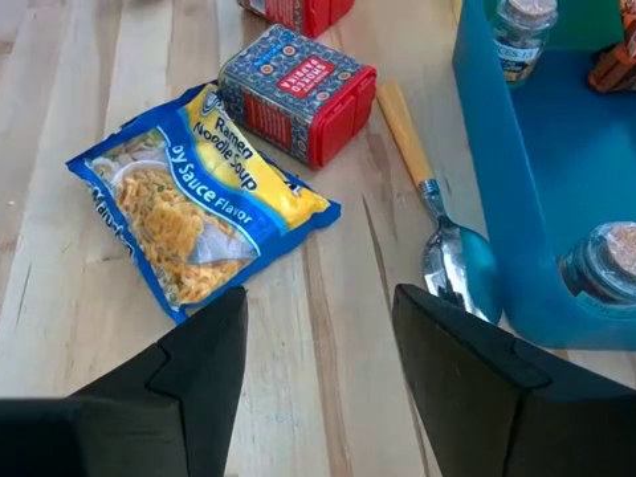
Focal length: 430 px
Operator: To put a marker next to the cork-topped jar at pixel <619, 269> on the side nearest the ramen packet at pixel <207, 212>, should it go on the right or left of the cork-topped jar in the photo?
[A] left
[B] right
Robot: [A]
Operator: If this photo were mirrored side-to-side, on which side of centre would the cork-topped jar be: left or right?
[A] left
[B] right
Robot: [A]
